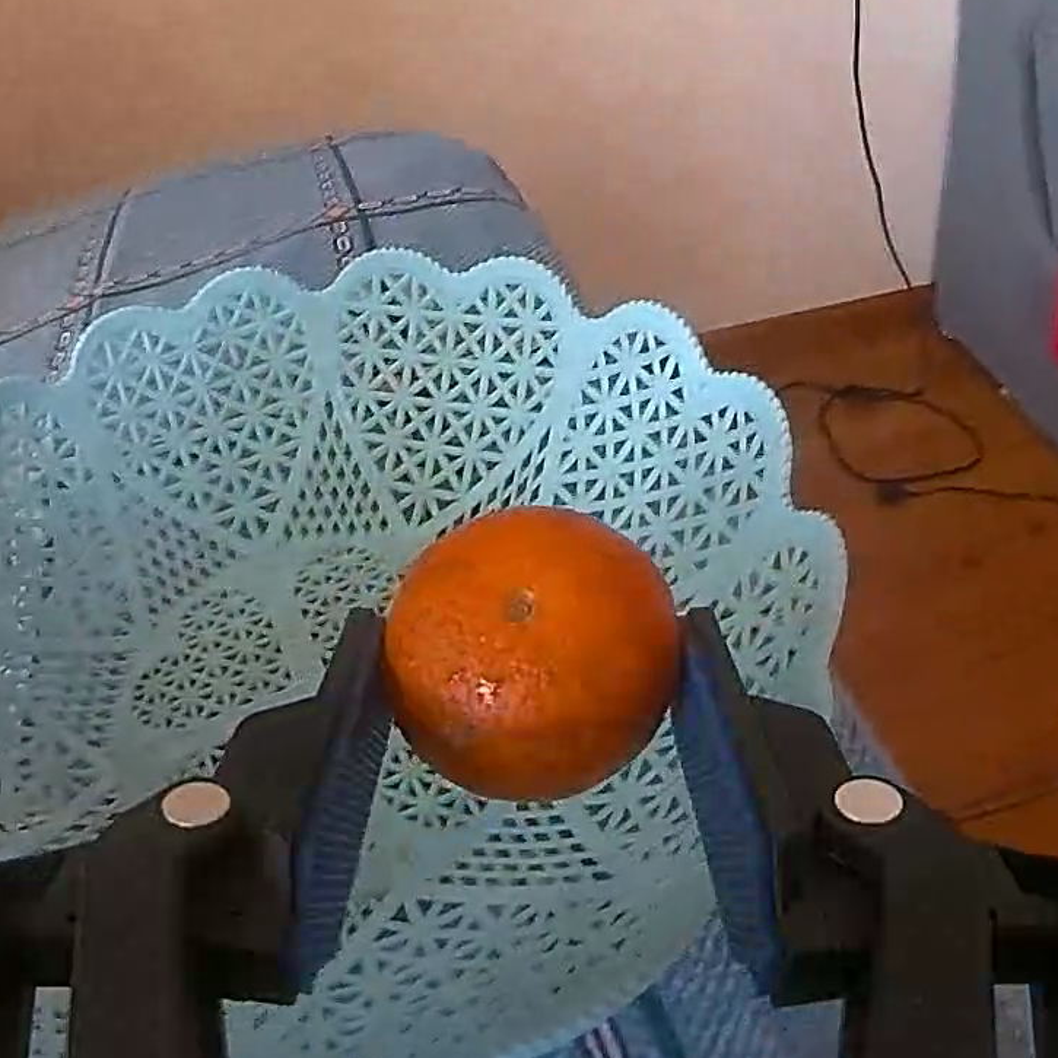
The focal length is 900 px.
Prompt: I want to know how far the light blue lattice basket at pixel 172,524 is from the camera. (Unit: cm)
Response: 23.3 centimeters

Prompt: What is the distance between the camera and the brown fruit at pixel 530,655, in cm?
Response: 10.2 centimeters

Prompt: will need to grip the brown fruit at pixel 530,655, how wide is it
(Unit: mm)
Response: 37 millimeters

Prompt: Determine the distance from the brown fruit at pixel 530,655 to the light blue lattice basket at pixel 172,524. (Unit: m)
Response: 0.163 meters

